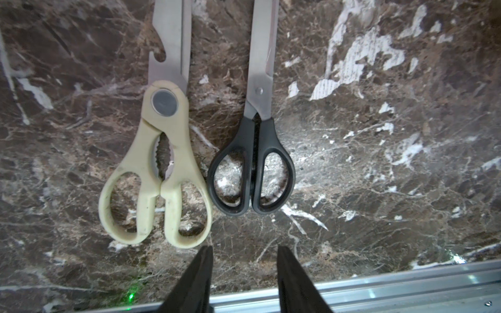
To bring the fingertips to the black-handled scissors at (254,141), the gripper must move 7 mm to the right, 40 mm up and 53 mm forward.
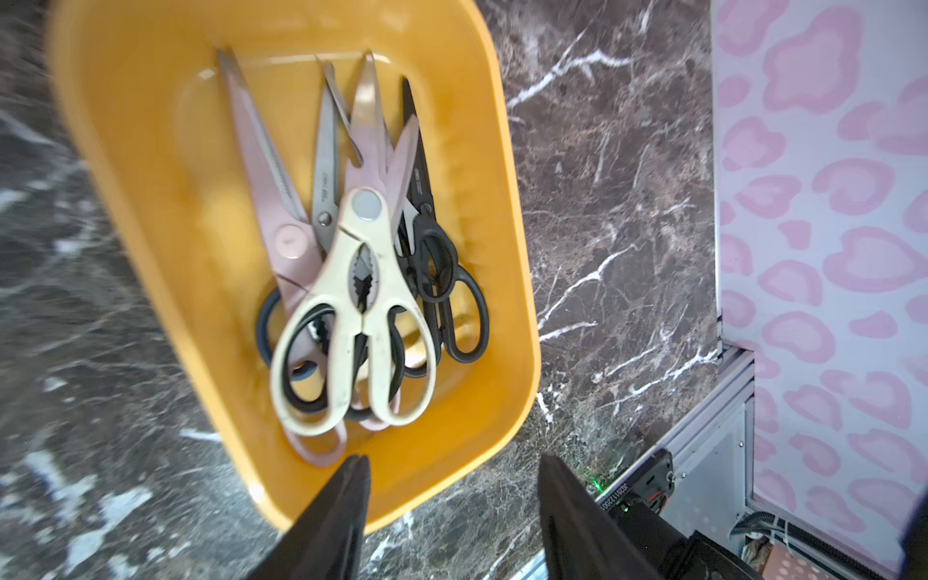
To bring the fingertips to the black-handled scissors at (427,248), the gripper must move 17 mm to the left, 16 mm up and 132 mm forward.
